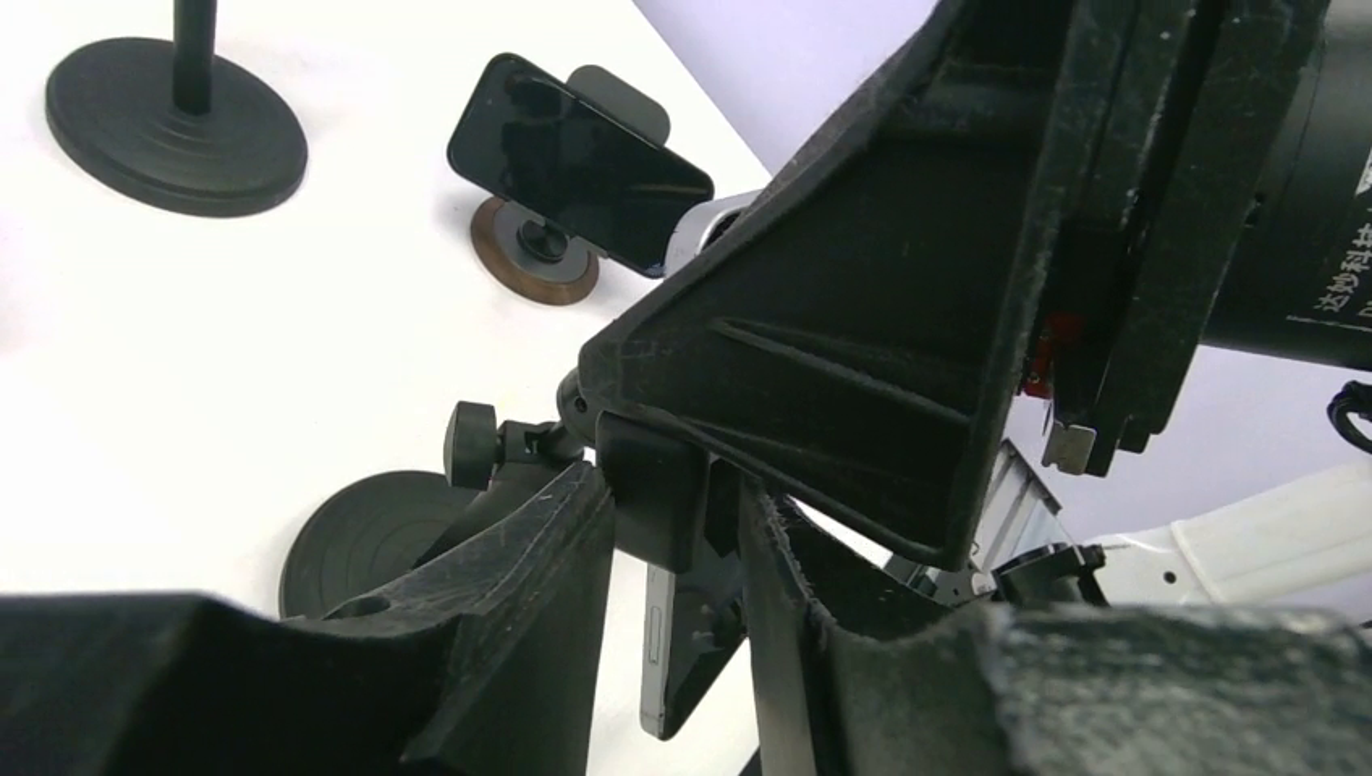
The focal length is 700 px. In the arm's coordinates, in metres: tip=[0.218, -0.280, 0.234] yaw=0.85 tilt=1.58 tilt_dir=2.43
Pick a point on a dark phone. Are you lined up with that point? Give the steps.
Dark phone: pixel (541, 149)
Where the gripper would land if lowered straight down: (673, 473)
Gap right in the image ≈ -0.018 m
Gap up in the image ≈ 0.286 m
Image right, in the arm's axes = (cos(yaw), sin(yaw)) = (cos(0.85), sin(0.85)) = (0.660, 0.751)
Image up, in the arm's axes = (-sin(yaw), cos(yaw)) = (-0.751, 0.660)
Move = gap right · image right + gap up · image up = -0.018 · (0.660, 0.751) + 0.286 · (-0.751, 0.660) = (-0.227, 0.175) m
Goal = tip + move = (0.218, -0.280) + (-0.227, 0.175) = (-0.009, -0.105) m
Length of the move = √((-0.227)² + 0.175²) = 0.287 m
Lined up (within 0.02 m)? 0.287 ≥ 0.02, so no
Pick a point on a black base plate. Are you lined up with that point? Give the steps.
Black base plate: pixel (215, 162)
Where the gripper would land if lowered straight down: (673, 473)
Gap right in the image ≈ -0.162 m
Gap up in the image ≈ 0.238 m
Image right, in the arm's axes = (cos(yaw), sin(yaw)) = (cos(0.85), sin(0.85)) = (0.660, 0.751)
Image up, in the arm's axes = (-sin(yaw), cos(yaw)) = (-0.751, 0.660)
Move = gap right · image right + gap up · image up = -0.162 · (0.660, 0.751) + 0.238 · (-0.751, 0.660) = (-0.286, 0.035) m
Goal = tip + move = (0.218, -0.280) + (-0.286, 0.035) = (-0.068, -0.245) m
Length of the move = √((-0.286)² + 0.035²) = 0.288 m
Lined up (within 0.02 m)? 0.288 ≥ 0.02, so no
